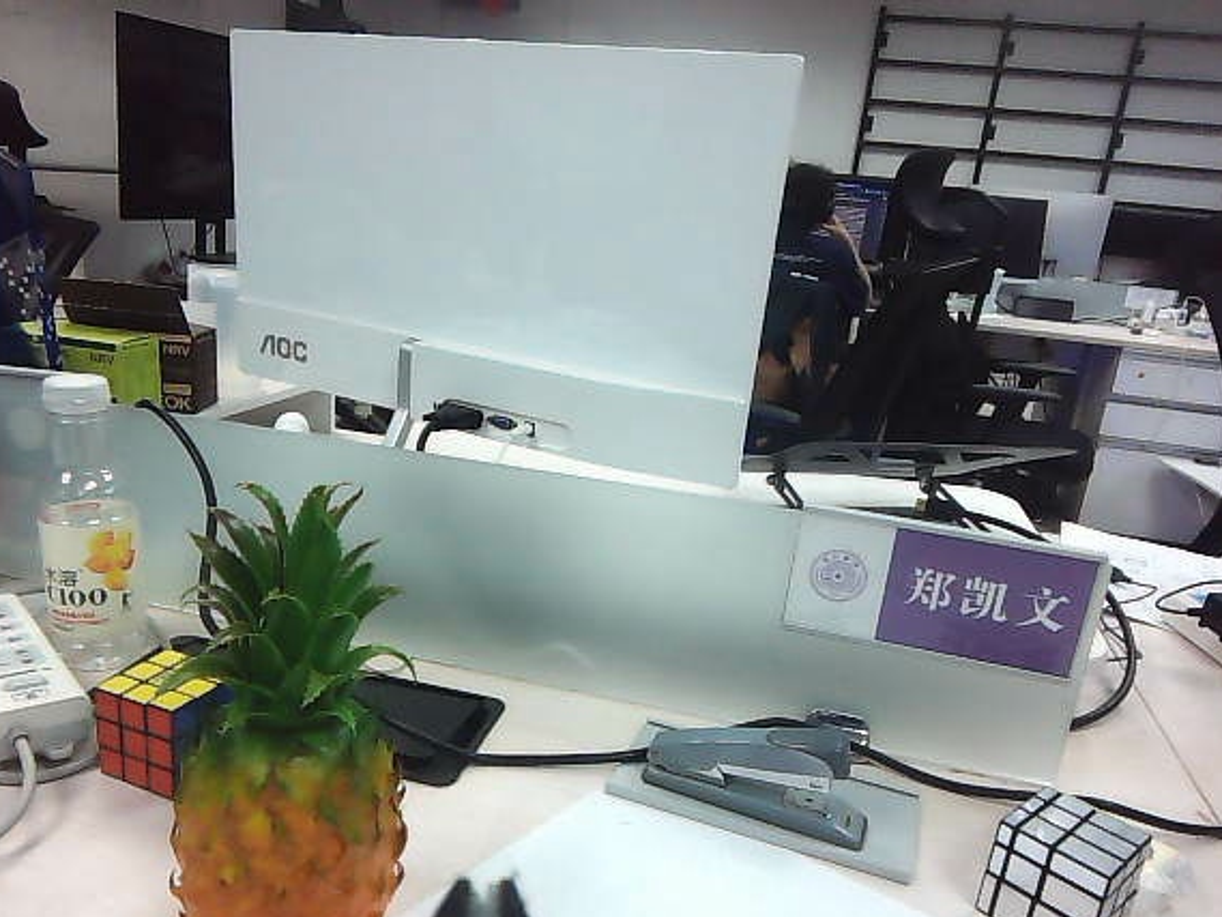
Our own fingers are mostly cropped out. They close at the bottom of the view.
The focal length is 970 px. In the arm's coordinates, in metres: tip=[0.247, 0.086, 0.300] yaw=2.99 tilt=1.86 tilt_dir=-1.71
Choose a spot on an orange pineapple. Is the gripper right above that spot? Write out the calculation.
Orange pineapple: at (291, 789)
Where the gripper would land: below the picture
Gap right in the picture ≈ -0.098 m
Gap up in the picture ≈ 0.271 m
Picture right, in the arm's axes = (cos(yaw), sin(yaw)) = (cos(2.99), sin(2.99)) = (-0.989, 0.151)
Picture up, in the arm's axes = (-sin(yaw), cos(yaw)) = (-0.151, -0.989)
Move = gap right × picture right + gap up × picture up = -0.098 × (-0.989, 0.151) + 0.271 × (-0.151, -0.989) = (0.056, -0.283) m
New position = tip + move = (0.247, 0.086) + (0.056, -0.283) = (0.303, -0.197) m
Length of the move = √(0.056² + (-0.283)²) = 0.288 m
Lined up (within 0.02 m)? 0.288 ≥ 0.02, so no
